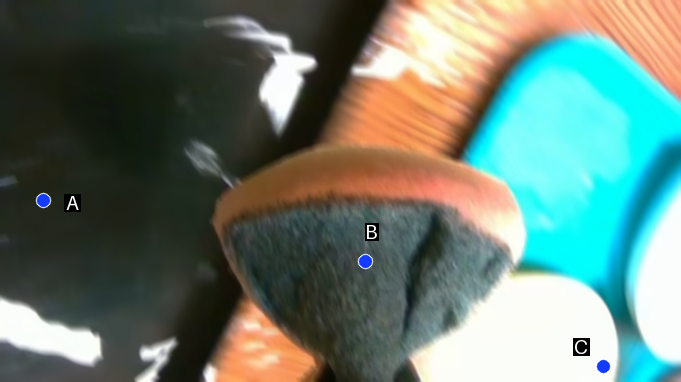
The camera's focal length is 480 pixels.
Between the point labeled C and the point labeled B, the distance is 318 millimeters.
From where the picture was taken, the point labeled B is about 69 millimeters away.
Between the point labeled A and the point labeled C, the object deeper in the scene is the point labeled C.
